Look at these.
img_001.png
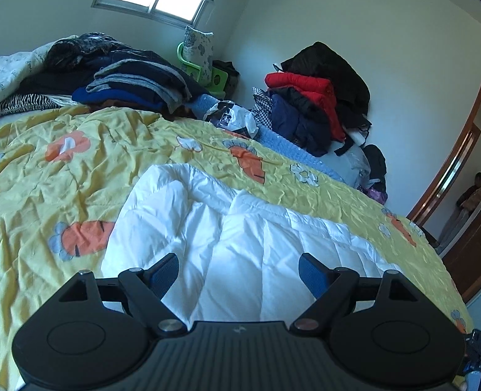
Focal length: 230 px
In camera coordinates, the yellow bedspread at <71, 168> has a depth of 0.265 m.
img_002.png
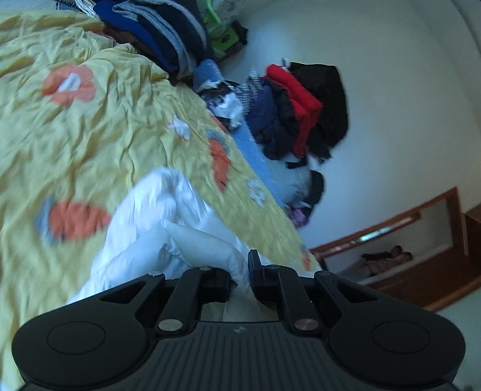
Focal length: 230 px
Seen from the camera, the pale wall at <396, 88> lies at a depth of 1.673 m.
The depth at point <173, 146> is 0.401 m.
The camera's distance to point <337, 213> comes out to 2.130 m.
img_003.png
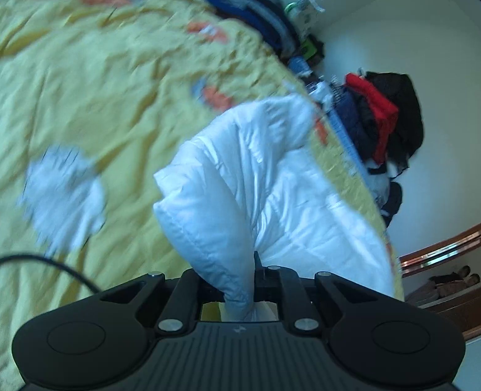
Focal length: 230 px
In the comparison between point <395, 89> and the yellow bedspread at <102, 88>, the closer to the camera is the yellow bedspread at <102, 88>.
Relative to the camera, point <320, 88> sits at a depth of 0.753 m.
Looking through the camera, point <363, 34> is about 1.826 m away.
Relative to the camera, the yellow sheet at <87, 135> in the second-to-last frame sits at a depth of 0.242 m.
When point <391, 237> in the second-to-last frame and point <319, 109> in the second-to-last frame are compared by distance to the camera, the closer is point <319, 109> in the second-to-last frame.
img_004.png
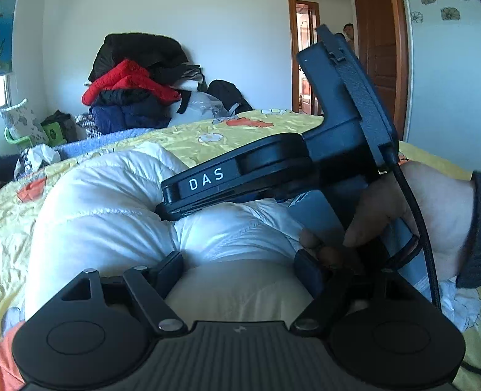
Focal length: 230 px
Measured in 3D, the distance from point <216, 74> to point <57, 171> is 1.683 m.
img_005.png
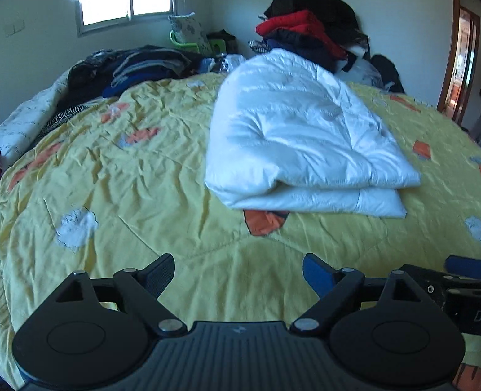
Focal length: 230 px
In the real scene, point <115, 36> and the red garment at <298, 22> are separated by 1.561 m, point to point.
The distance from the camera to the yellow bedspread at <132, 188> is 0.286 m.
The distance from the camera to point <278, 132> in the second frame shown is 1.493 m.
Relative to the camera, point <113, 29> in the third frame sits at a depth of 0.196 m.
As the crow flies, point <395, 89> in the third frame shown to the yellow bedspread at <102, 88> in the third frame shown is 1.854 m.
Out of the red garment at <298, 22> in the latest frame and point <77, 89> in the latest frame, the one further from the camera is the red garment at <298, 22> in the latest frame.
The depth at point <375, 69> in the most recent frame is 1.391 m.
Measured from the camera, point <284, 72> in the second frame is 1.540 m away.
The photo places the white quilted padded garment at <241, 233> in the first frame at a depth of 0.241 m.
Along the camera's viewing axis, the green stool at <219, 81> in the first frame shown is 2.067 m out.
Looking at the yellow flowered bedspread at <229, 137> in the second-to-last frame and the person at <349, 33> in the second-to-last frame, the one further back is the person.
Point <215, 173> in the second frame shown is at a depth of 0.515 m.
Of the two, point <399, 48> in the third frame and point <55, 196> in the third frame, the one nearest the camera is point <55, 196> in the third frame.
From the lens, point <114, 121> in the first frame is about 0.383 m away.
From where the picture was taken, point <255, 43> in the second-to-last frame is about 1.664 m away.
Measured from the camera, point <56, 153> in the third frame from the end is 0.120 m away.
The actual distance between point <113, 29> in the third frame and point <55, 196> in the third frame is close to 0.223 m.
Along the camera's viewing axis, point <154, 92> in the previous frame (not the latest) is 1.321 m out.
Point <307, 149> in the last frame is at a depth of 0.223 m.
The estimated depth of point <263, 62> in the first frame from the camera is 2.157 m.
